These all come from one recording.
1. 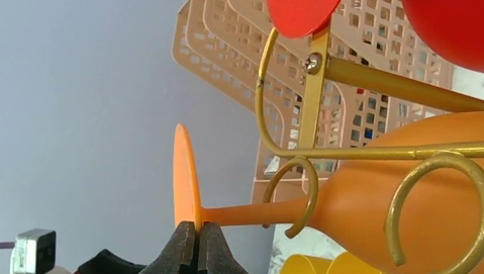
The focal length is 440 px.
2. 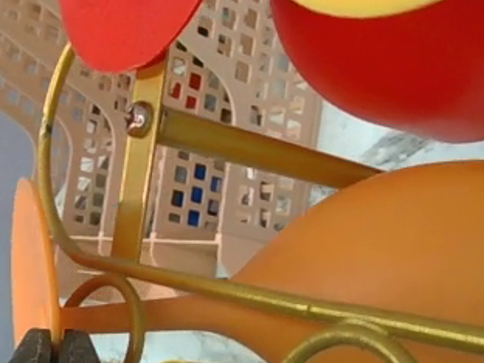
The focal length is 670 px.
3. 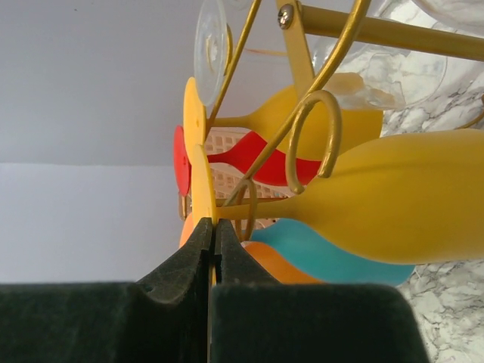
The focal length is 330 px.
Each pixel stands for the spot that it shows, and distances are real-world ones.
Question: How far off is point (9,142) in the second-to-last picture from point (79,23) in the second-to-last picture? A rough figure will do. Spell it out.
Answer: sixty-nine centimetres

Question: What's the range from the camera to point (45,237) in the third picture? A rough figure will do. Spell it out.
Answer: eighty-seven centimetres

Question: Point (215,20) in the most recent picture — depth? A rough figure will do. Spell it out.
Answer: twenty-one centimetres

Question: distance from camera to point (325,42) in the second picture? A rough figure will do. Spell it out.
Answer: twenty-three centimetres

